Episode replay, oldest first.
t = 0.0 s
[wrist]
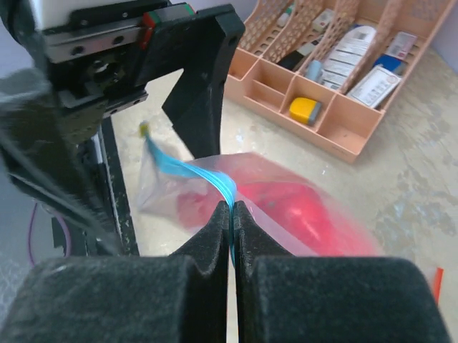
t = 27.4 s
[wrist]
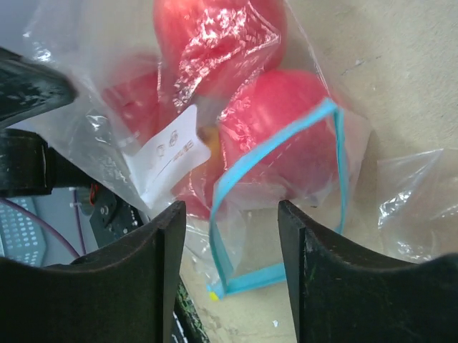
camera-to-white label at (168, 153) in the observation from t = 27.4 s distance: 6.4in.
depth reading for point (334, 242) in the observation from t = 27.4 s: 3.5in.
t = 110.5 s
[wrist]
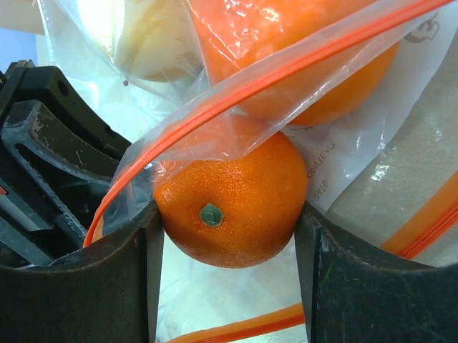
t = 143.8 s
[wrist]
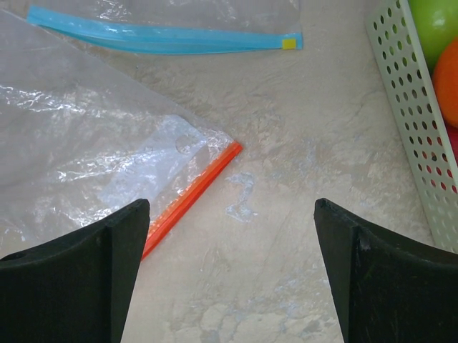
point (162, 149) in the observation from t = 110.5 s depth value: 3.8in.
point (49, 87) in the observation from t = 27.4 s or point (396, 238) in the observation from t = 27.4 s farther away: Point (396, 238) in the observation from t = 27.4 s.
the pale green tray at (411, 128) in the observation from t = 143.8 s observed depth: 10.8in.
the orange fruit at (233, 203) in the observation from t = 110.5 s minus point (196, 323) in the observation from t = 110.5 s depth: -5.6in.
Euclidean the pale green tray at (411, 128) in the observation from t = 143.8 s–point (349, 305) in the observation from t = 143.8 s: 9.2in.
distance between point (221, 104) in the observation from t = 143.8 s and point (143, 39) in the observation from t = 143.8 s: 4.1in.
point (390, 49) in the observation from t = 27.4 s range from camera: 6.6in.
